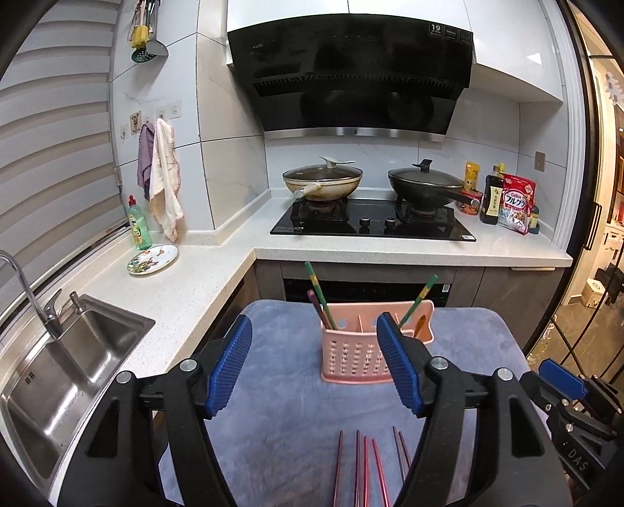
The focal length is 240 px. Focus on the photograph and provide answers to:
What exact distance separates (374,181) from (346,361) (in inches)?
39.81

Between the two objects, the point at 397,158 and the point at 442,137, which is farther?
the point at 397,158

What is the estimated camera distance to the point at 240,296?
66.3 cm

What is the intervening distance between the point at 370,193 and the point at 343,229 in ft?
1.44

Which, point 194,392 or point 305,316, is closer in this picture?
point 194,392

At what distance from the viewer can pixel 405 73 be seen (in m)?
0.64

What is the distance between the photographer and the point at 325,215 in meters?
0.95

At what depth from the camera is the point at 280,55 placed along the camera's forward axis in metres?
0.64

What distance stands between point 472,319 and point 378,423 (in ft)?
1.20

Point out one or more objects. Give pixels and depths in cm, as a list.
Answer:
- grey mat [460, 339]: 44.6 cm

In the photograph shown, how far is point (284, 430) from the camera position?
309mm

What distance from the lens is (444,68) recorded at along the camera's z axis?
570 millimetres

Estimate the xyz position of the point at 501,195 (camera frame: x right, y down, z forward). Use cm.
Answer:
(86.2, -26.3, 82.2)

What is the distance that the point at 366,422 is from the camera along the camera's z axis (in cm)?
31.6

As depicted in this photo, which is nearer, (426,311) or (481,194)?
(426,311)

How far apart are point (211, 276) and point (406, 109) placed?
3.315ft

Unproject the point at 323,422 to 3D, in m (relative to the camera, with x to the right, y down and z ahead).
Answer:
(0.017, 0.278, 0.322)

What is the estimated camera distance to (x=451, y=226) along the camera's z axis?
2.723ft
